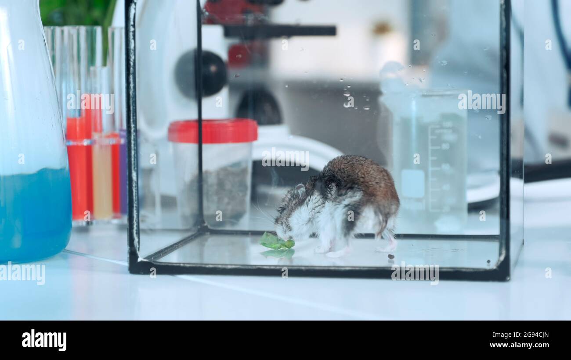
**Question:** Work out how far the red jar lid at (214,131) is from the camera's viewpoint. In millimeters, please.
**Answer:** 689 mm

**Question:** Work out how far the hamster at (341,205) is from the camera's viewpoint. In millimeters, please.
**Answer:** 601 mm

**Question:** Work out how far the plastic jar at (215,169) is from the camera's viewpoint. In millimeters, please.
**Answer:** 687 mm

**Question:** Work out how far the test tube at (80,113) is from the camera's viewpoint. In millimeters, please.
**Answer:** 735 mm

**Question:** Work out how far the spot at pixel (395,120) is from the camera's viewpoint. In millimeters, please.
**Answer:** 649 mm

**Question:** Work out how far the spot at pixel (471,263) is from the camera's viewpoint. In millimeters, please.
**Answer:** 577 mm

